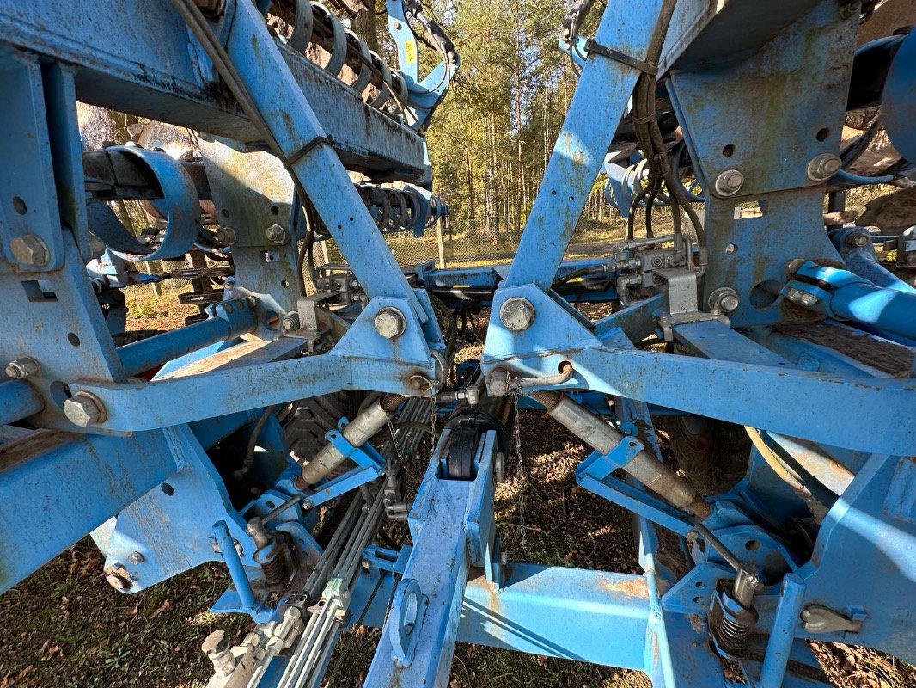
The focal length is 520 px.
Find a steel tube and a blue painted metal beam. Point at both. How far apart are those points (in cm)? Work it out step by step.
Steel tube: pixel (612, 439), depth ~ 96.3 cm
Blue painted metal beam: pixel (275, 379), depth ~ 85.4 cm
Difference in the image plane ~ 60.4 cm
Depth difference = 96.3 - 85.4 = 10.9 cm
Distance = sqrt(difference in the image plane**2 + depth difference**2) = sqrt(60.4**2 + 10.9**2) = 61.4 cm
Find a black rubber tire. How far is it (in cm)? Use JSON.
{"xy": [707, 451], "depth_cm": 156.4}
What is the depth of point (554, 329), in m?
0.85
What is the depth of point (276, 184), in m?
1.24
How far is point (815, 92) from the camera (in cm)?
103.3
